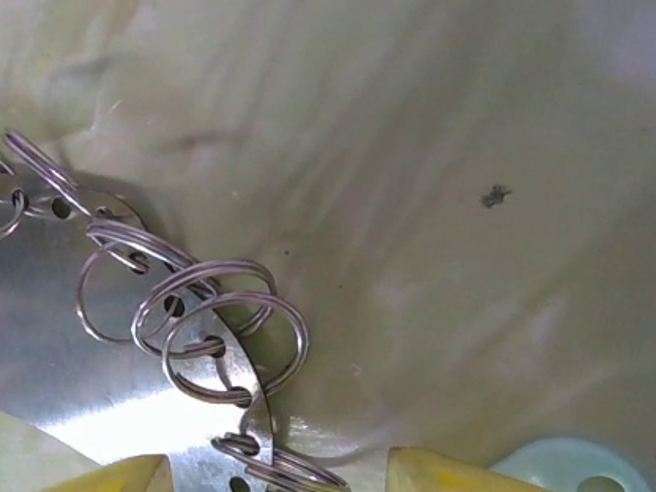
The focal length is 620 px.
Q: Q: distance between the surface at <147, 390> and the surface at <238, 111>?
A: 5.5 centimeters
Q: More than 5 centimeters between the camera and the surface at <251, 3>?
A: Yes
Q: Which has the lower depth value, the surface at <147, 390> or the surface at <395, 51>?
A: The surface at <395, 51>
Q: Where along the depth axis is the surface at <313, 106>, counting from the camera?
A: 9.1 centimeters
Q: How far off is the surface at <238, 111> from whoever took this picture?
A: 9.4 centimeters
